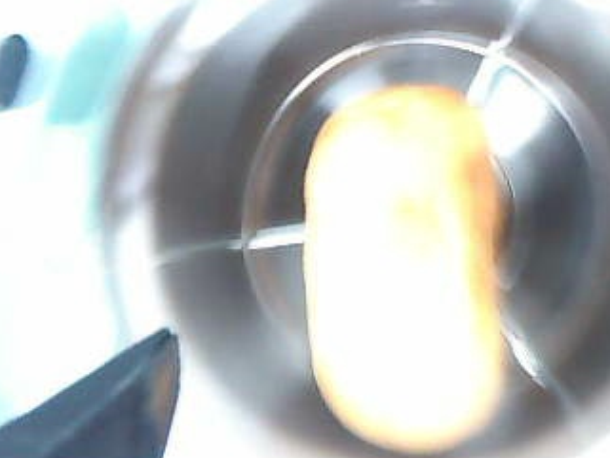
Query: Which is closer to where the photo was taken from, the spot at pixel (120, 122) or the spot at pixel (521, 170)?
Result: The spot at pixel (120, 122)
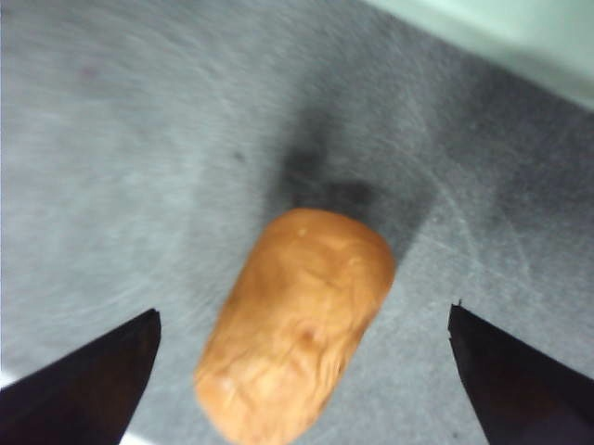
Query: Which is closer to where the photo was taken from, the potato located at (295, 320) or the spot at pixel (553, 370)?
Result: The spot at pixel (553, 370)
